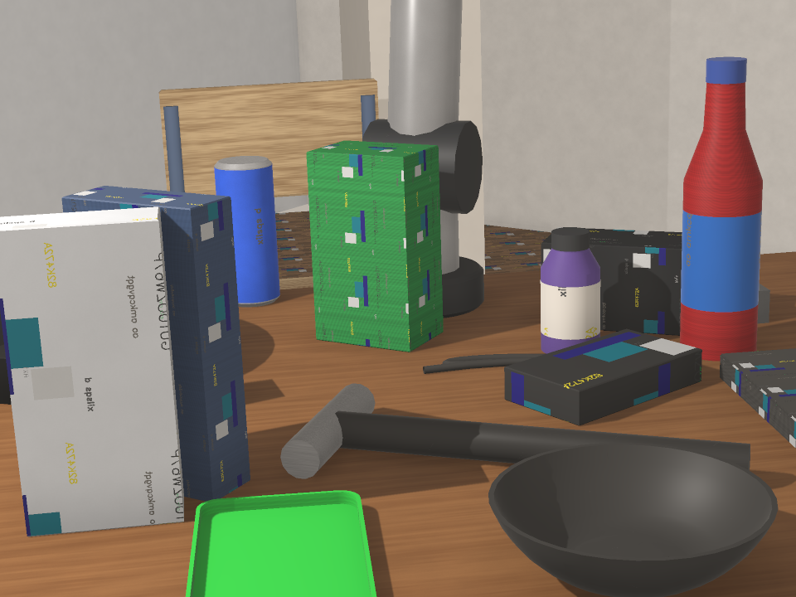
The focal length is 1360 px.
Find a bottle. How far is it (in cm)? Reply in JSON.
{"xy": [721, 222], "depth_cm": 103.2}
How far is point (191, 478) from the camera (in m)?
0.84
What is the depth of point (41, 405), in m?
0.78
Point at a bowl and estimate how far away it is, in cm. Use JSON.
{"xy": [633, 516], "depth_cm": 77.6}
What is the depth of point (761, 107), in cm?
448.3
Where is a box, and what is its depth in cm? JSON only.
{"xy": [90, 370], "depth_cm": 77.6}
